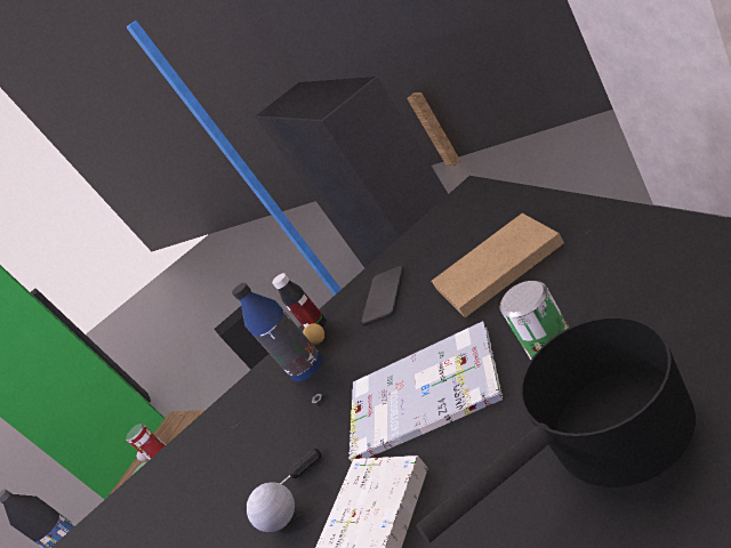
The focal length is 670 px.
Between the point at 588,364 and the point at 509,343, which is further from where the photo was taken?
the point at 509,343

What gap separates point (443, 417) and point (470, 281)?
0.926 ft

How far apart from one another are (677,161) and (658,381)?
1.72 meters

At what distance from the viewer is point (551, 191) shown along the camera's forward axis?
1245 mm

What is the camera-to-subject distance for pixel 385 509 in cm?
83.0

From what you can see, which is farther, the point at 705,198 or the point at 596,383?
the point at 705,198

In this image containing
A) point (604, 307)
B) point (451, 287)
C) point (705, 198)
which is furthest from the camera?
point (705, 198)

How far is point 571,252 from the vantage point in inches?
41.90

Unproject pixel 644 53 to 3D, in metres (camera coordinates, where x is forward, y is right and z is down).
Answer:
(2.026, 0.869, -0.687)

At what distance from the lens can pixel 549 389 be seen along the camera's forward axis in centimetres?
80.5

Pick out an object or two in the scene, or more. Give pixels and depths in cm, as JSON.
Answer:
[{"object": "ball", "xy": [314, 333], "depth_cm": 126.8}, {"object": "bottle", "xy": [298, 301], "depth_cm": 129.9}, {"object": "screwdriver", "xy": [304, 464], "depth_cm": 101.4}]

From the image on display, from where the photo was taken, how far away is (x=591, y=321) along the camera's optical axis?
2.558 feet

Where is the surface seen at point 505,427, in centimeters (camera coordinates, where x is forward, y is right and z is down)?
(86.0, 18.3, 20.1)

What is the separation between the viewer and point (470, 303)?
3.555 ft

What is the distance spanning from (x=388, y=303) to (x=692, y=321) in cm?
56.6

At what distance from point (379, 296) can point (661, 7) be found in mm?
1284

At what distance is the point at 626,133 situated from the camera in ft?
7.71

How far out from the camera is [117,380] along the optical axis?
8.517 feet
